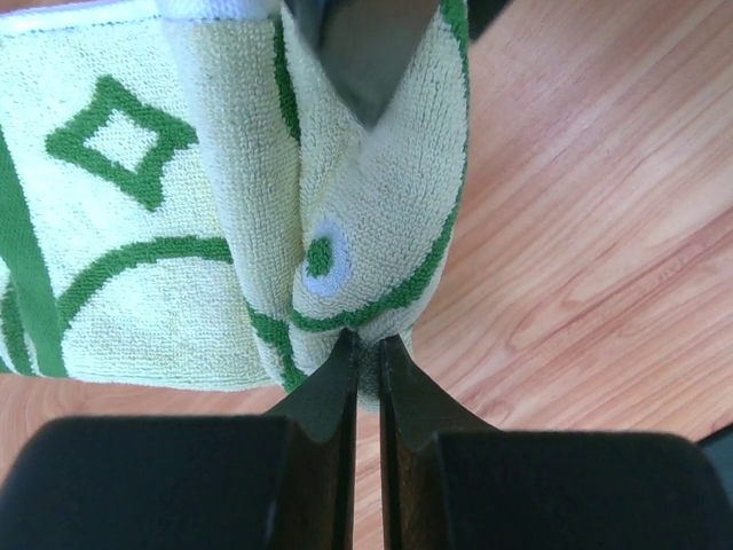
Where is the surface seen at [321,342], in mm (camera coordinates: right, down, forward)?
(-16, 19, 131)

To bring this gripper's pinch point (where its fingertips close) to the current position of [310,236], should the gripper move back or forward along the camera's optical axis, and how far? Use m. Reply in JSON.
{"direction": "back", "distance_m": 0.023}

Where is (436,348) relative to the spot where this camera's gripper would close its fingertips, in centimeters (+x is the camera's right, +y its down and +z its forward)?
(2.3, 0.5, 1.0)

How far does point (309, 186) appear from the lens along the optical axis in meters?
0.124

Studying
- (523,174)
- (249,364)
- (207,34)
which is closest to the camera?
(207,34)

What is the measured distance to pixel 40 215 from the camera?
14.3cm

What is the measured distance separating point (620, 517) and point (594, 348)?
135mm

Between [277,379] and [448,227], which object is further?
[277,379]

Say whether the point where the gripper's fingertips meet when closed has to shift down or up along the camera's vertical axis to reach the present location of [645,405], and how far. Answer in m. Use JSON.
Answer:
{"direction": "down", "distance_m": 0.024}

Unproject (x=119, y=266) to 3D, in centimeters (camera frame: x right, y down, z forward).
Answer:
(-8.4, -0.4, 14.6)

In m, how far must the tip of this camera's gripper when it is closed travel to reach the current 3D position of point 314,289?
0.034

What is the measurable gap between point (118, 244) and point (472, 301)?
0.118 m

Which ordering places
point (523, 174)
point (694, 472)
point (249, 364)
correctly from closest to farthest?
point (694, 472) → point (523, 174) → point (249, 364)

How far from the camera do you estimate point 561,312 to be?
0.148 m

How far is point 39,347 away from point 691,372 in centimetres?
22.9

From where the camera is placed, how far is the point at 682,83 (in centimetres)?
11.9

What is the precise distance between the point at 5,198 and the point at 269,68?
0.100m

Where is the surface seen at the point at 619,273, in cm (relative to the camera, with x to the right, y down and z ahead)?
(7.8, -0.2, 14.1)

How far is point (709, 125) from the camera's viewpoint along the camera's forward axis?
0.122 metres

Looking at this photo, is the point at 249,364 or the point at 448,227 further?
the point at 249,364

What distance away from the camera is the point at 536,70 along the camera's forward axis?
12.3 centimetres

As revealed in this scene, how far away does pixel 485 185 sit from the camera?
13.6 cm

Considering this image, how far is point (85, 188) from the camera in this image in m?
0.138

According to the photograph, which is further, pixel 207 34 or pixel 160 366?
pixel 160 366

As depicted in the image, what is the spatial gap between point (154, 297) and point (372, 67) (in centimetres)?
10.5

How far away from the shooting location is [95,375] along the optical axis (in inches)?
6.24

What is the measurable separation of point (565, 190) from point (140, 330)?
146 millimetres
